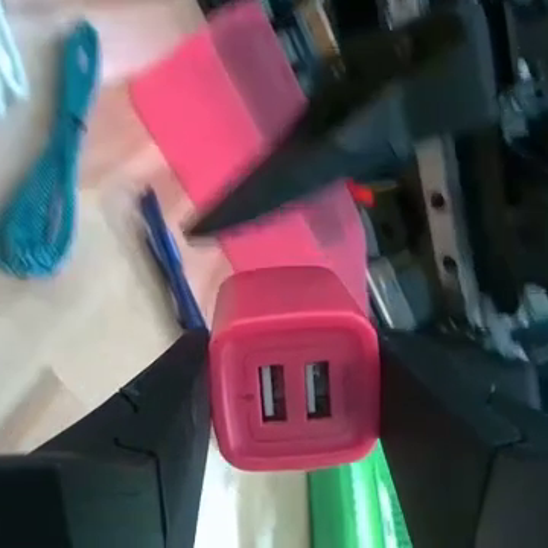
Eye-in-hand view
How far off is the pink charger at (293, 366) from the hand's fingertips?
1.6 cm

